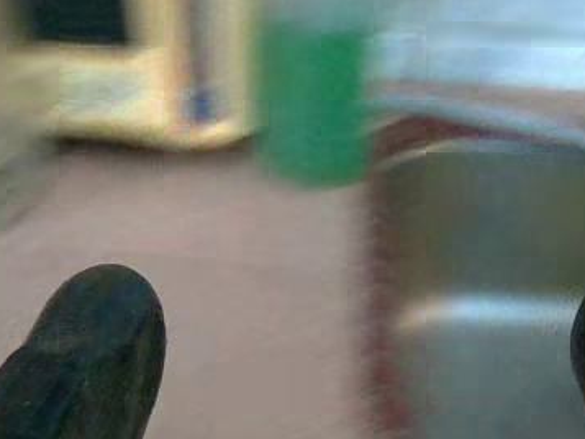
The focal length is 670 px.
Operator: Based on this photo, what's the distance between the surface at (x=574, y=18) and the surface at (x=5, y=403)? (in cm) Leave out the unit.
Robot: 50.4
Operator: Which of the surface at (x=156, y=59) or the surface at (x=584, y=90) is the shorter distance from the camera?
Robot: surface at (x=156, y=59)
Operator: Camera distance of the surface at (x=5, y=403)? (in cm) Leave out the unit.
Robot: 6.8
Operator: Measure the surface at (x=584, y=90) to the surface at (x=156, y=59), straight line. (in cm) Leave out the unit.
Robot: 33.8
Operator: Say how far the surface at (x=253, y=356) is from the surface at (x=549, y=162). (in cm) Leave out the unit.
Robot: 28.7
